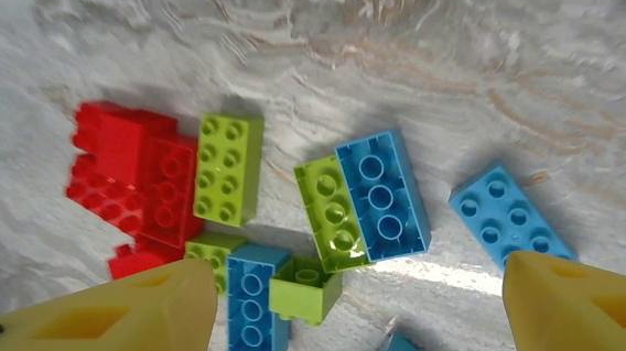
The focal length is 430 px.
> How distant is the lime brick located at (228, 140) from the light blue plastic brick located at (376, 162)?
8 centimeters
> Let me know the length of the lime brick located at (228, 140).
6 centimeters
> Check whether the width of the lime brick located at (228, 140) is under 5 centimeters.
yes
